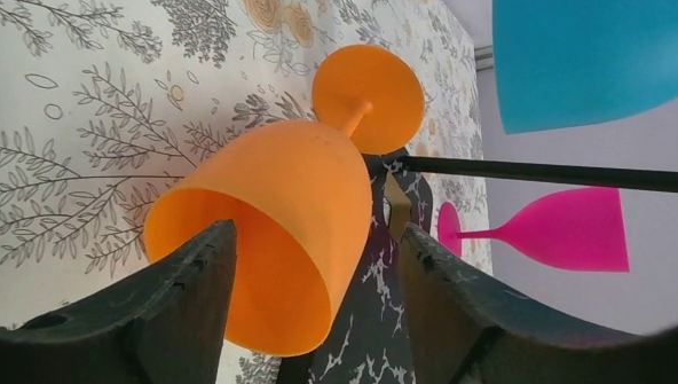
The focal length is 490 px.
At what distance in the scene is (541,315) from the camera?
0.082 m

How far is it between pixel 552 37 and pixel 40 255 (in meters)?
0.227

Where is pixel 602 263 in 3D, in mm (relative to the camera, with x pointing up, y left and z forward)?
(-63, -235, 449)

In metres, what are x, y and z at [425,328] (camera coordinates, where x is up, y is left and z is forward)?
(-0.031, -0.019, 0.114)

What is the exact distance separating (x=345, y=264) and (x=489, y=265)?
1.778 feet

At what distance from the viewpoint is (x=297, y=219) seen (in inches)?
6.58

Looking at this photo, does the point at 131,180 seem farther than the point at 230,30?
No

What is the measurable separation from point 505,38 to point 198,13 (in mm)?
151

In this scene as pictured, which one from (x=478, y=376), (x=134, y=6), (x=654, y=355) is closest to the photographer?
(x=654, y=355)

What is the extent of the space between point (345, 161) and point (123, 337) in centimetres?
14.8

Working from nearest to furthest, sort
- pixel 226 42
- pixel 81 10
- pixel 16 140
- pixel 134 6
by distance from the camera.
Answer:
pixel 16 140
pixel 81 10
pixel 134 6
pixel 226 42

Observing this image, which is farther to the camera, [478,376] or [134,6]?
[134,6]

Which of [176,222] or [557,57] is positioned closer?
[176,222]

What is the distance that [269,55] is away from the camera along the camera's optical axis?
29.4 cm

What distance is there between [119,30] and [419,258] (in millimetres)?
163

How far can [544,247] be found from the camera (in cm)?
47.8

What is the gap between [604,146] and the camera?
711 millimetres

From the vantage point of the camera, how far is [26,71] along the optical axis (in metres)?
0.166

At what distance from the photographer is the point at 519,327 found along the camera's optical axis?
0.072 metres

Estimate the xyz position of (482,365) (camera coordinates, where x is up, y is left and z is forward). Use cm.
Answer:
(-2.5, -2.1, 7.4)

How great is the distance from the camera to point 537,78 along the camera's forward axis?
23.0 centimetres

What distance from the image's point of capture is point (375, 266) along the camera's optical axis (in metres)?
0.341
